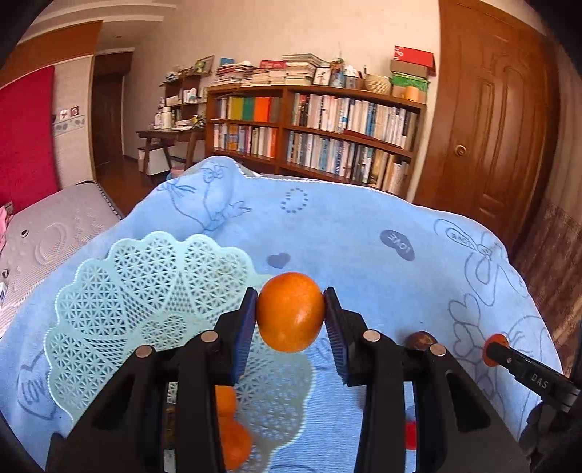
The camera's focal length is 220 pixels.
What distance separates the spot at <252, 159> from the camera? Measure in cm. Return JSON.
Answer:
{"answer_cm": 155.0}
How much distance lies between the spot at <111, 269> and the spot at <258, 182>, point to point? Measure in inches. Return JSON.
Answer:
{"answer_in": 13.8}
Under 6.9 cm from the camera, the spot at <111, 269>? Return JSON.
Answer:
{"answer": false}
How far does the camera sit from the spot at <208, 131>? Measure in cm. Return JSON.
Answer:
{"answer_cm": 168.5}
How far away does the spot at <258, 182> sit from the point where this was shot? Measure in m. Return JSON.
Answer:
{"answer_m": 0.462}
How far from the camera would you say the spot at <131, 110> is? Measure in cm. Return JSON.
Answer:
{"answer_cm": 309.1}
